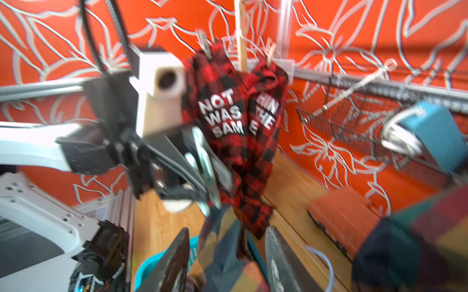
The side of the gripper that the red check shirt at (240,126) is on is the right.
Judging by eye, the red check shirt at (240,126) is 0.497 metres from the camera.
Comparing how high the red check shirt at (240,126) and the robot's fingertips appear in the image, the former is higher.
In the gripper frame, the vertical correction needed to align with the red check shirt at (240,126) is 0.094 metres down.
